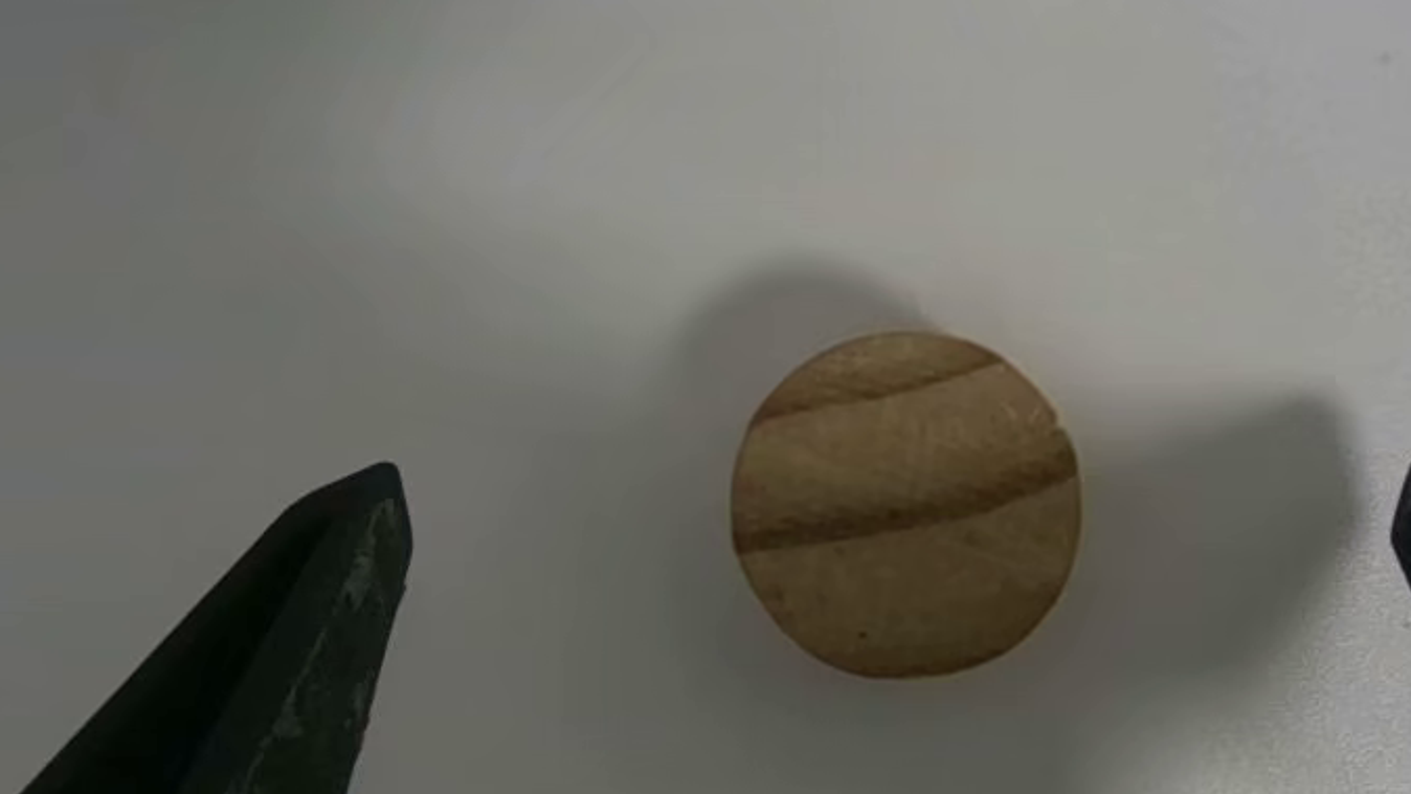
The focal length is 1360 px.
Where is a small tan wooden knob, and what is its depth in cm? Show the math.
Location: (907, 466)
Endpoints: (731, 504), (1079, 504)
Apparent span = 1079 - 731 = 348 px
Physical span ≈ 3.2 cm
Distance from the camera = focal length × physical span / apparent span = 1360 × 3.2 / 348 = 12.5 cm
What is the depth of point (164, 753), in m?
0.09
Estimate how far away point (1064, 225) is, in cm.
14.1
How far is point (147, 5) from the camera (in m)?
0.15
